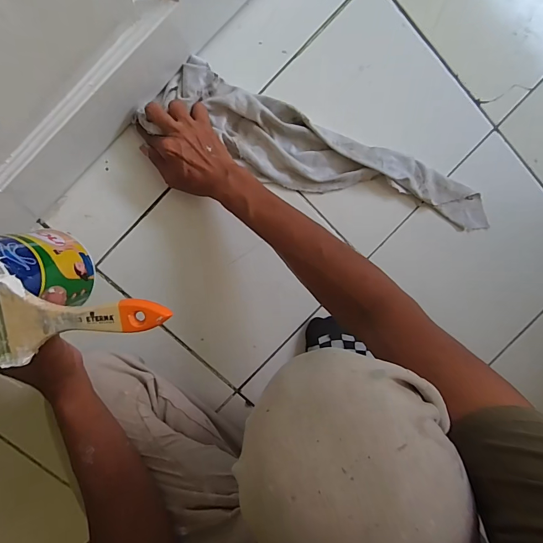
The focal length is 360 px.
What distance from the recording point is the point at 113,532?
0.371 meters

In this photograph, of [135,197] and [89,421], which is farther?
[135,197]

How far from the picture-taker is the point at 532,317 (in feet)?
2.040

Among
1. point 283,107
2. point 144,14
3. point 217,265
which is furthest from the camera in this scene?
point 217,265

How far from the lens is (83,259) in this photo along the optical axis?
39.2 cm

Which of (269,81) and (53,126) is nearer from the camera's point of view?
(53,126)

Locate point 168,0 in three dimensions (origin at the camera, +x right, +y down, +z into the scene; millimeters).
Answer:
(-105, -277, 367)

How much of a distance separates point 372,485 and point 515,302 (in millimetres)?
568

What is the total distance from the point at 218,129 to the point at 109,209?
20.1 centimetres

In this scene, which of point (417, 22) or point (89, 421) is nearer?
point (89, 421)

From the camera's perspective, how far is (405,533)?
172 millimetres

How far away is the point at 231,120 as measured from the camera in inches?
20.68

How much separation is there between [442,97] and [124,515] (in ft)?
2.296

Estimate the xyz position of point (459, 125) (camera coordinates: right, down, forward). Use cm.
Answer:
(29.6, -22.9, 56.9)

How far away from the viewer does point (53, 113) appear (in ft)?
1.200

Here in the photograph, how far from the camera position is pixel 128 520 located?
1.244ft

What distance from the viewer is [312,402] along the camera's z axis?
0.642 feet

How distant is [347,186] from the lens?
55.9 centimetres

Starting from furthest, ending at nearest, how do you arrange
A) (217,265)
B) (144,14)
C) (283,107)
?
1. (217,265)
2. (283,107)
3. (144,14)

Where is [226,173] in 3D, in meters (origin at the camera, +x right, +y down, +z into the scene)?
(-0.059, -0.128, 0.469)

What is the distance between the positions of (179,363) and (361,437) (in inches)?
17.28

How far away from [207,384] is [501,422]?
42.2 centimetres

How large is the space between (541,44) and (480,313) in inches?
17.09
